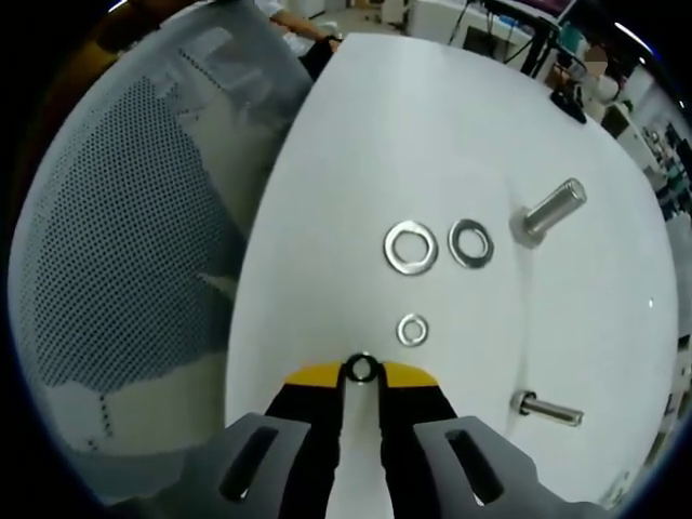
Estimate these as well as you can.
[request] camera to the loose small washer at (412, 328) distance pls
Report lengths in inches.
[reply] around 5.0 inches
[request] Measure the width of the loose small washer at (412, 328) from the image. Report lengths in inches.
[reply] around 0.8 inches
